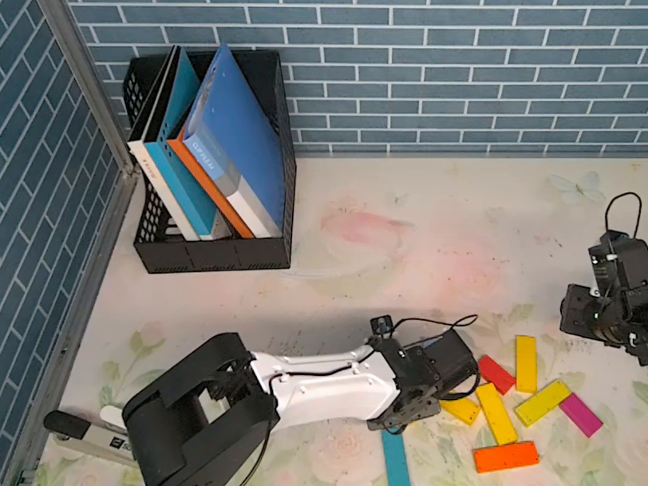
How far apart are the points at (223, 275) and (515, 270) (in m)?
0.527
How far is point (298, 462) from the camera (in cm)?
84.9
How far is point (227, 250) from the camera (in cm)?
101.2
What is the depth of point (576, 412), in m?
0.884
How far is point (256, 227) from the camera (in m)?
0.984
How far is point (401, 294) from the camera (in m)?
1.028
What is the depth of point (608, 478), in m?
0.839
